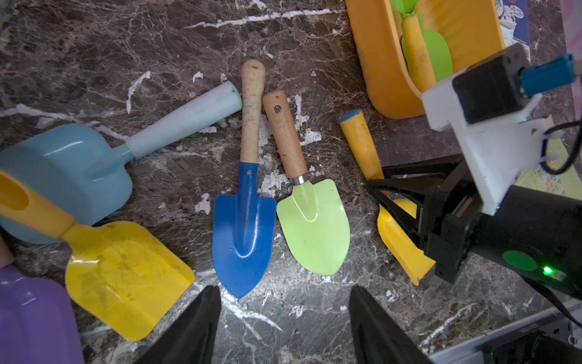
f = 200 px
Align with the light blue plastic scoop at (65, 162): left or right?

Confirmed: left.

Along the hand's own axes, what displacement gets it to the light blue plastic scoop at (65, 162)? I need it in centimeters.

It's 17.4 centimeters to the left, 2.7 centimeters up and 8.9 centimeters forward.

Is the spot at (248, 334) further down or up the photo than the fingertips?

The spot at (248, 334) is further down in the photo.

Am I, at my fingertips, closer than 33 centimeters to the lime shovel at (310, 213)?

Yep.

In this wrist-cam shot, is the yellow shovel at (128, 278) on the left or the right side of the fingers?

Looks like left.

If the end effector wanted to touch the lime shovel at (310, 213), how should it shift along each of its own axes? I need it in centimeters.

The TCP reaches the lime shovel at (310, 213) after a tool-frame translation of 2.9 centimeters to the right, 4.2 centimeters down and 12.3 centimeters forward.

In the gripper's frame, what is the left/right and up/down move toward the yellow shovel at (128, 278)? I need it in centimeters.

In the end effector's frame, pointing the fingers straight at the yellow shovel at (128, 278) calls for a shift of 13.5 centimeters to the left and 6.2 centimeters down.

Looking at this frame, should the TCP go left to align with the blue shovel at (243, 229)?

Yep.

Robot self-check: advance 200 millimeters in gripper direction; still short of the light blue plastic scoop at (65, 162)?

Nope.

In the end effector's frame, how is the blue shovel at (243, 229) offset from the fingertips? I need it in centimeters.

The hand-frame displacement from the fingertips to the blue shovel at (243, 229) is 4.0 centimeters to the left, 4.3 centimeters down and 9.8 centimeters forward.

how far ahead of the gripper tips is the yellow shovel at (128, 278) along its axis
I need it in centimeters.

Something like 5.9 centimeters.

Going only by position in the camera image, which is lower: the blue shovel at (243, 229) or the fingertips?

In the camera image, the fingertips appear lower than the blue shovel at (243, 229).

